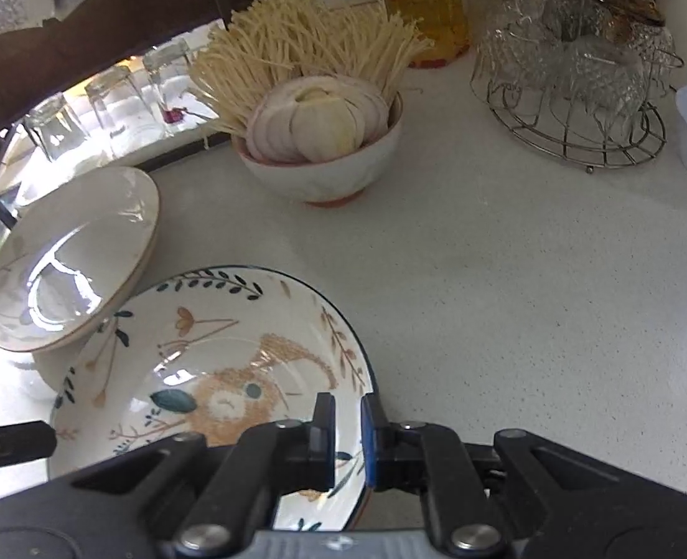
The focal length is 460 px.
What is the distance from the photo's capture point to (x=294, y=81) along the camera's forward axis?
261 mm

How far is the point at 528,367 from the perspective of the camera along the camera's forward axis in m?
0.239

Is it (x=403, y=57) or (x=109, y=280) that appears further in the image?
(x=109, y=280)

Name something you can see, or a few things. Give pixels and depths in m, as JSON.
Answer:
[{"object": "countertop", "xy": [522, 282], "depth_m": 0.271}]

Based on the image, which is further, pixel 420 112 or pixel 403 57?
pixel 420 112

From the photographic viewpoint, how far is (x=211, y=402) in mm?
239

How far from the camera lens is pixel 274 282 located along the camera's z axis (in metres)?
0.250

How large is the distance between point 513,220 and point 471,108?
0.142 meters

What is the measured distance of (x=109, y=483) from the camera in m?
0.066

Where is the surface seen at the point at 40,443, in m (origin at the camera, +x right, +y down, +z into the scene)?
(-0.145, 0.078, 0.175)

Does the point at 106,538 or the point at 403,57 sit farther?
the point at 403,57

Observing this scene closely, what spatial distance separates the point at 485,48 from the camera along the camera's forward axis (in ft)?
1.005

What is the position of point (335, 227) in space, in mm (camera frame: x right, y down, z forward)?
(-5, -36, 322)

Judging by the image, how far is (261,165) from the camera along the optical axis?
27.3cm

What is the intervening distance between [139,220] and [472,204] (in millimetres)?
268

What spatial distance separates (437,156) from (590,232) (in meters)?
0.134

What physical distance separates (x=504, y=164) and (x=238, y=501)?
332 millimetres

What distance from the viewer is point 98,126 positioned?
16.67 inches
